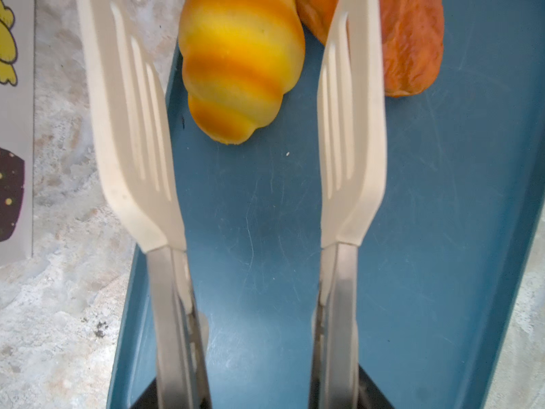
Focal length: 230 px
**Which object lies further away from the lens, the surface at (x=476, y=191) or the surface at (x=206, y=212)?**
The surface at (x=476, y=191).

**Which object lies further away from the lens, the surface at (x=521, y=228) or the surface at (x=235, y=308)?**
The surface at (x=521, y=228).

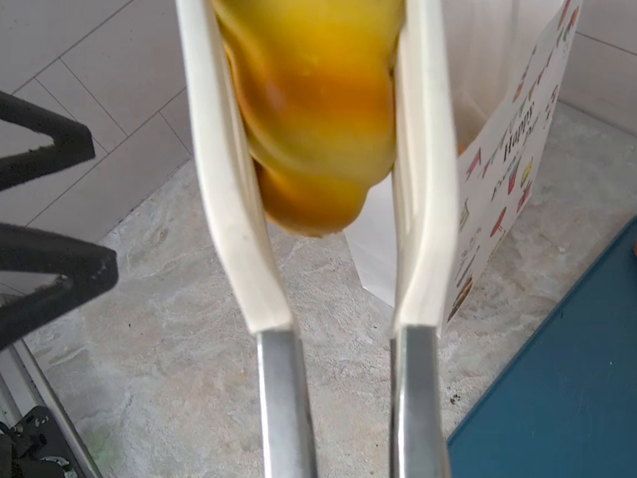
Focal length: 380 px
**Which object lies further away from the lens, the surface at (x=69, y=158) or the surface at (x=584, y=317)?**
The surface at (x=584, y=317).

**Which object lies further away from the lens, the surface at (x=145, y=208) or the surface at (x=629, y=422)?**
The surface at (x=145, y=208).

